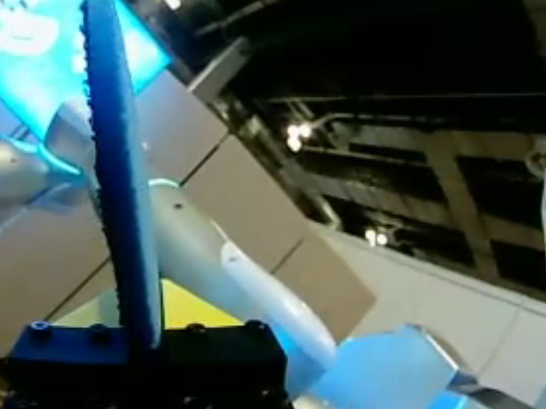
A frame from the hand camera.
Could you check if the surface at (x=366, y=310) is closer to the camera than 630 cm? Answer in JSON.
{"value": true}
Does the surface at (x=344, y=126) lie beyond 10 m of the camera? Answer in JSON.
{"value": false}
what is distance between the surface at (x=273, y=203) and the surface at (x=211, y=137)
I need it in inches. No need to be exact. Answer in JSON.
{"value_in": 20}
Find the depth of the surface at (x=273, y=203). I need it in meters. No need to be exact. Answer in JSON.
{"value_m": 2.36}
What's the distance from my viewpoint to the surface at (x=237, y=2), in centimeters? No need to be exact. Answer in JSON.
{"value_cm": 634}
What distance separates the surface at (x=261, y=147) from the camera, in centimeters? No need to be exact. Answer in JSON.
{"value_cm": 774}
